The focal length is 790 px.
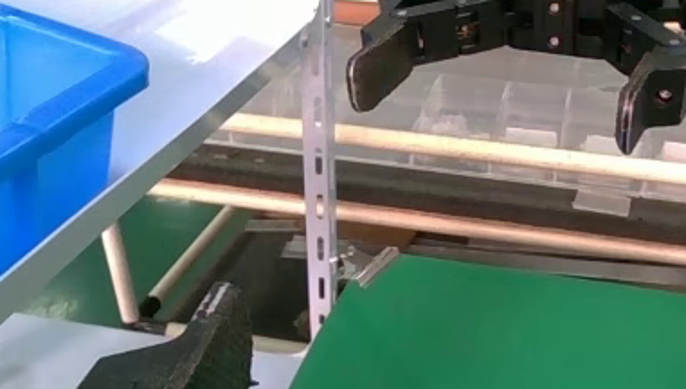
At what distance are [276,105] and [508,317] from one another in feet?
1.657

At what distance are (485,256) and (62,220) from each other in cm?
65.3

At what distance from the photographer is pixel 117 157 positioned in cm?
43.5

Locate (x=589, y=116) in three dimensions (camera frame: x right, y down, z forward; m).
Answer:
(0.354, -0.113, 1.100)

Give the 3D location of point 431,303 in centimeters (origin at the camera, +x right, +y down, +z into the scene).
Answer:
(8.7, 10.7, 75.6)

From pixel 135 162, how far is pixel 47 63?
66 millimetres

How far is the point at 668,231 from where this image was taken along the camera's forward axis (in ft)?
2.854

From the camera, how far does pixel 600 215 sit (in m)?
0.896

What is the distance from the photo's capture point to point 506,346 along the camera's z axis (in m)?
0.695

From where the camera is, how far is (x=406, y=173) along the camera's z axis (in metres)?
0.987

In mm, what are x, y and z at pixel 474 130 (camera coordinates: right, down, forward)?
(179, -85, 1057)

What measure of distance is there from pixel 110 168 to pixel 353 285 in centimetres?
39.7

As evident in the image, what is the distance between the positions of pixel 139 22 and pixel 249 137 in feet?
1.514

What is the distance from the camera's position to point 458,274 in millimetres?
795

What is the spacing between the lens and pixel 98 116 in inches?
14.17

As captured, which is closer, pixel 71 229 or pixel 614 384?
pixel 71 229

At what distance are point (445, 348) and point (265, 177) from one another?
0.429 m

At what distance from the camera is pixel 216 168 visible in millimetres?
1064

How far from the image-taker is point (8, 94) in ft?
1.343

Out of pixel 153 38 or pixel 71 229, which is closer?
pixel 71 229
